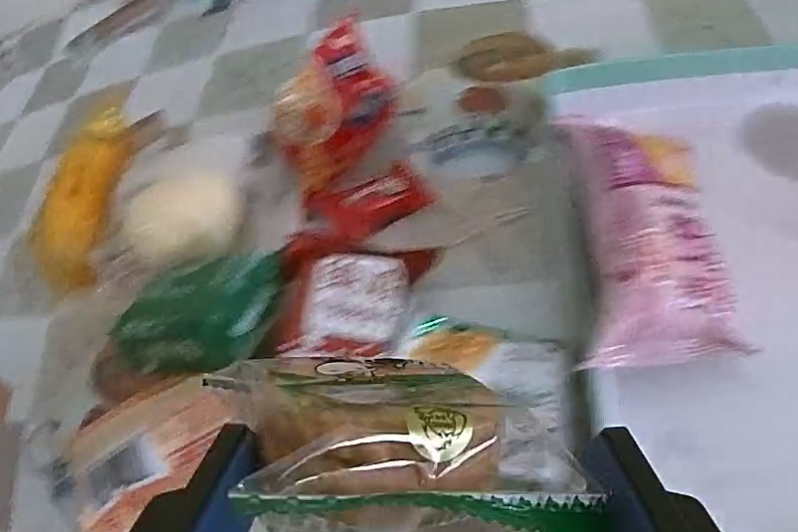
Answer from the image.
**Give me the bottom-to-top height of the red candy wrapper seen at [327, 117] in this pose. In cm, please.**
4.4

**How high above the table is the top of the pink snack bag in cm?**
4.4

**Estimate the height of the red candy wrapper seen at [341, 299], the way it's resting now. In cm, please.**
3.2

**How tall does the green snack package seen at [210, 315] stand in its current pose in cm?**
4.3

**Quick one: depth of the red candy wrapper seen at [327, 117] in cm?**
26.2

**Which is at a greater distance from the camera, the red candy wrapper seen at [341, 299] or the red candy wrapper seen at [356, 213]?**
red candy wrapper seen at [356, 213]

